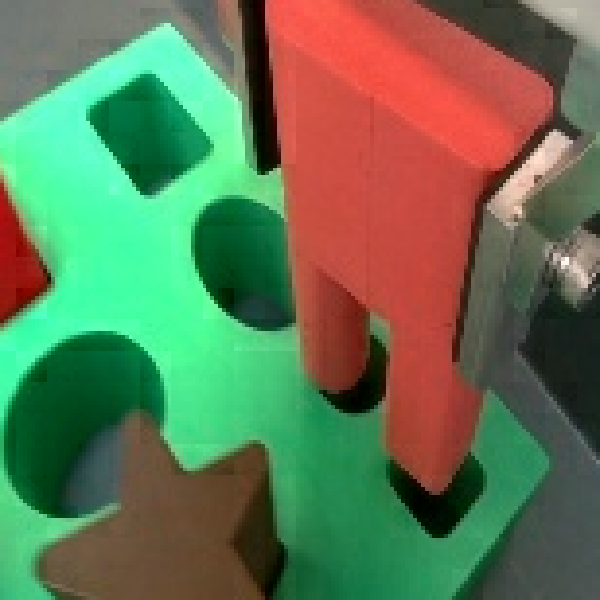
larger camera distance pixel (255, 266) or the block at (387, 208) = pixel (255, 266)
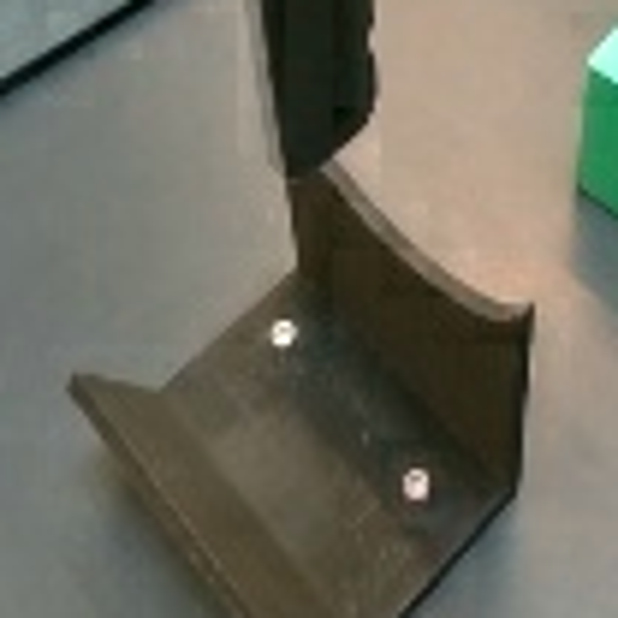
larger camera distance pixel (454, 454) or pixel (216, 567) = pixel (454, 454)
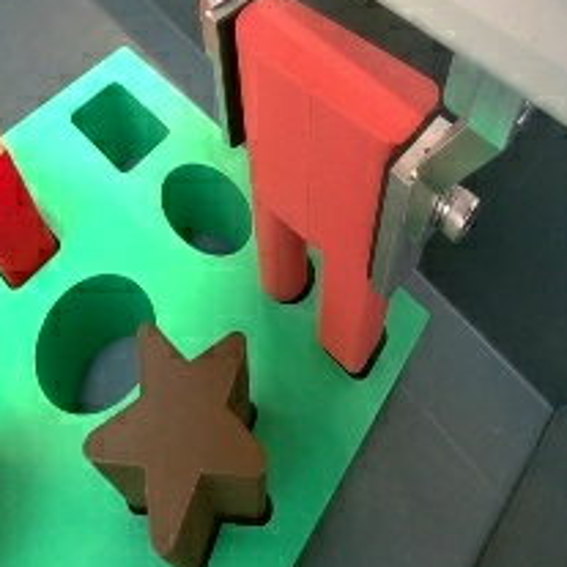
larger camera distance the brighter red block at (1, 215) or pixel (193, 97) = pixel (193, 97)
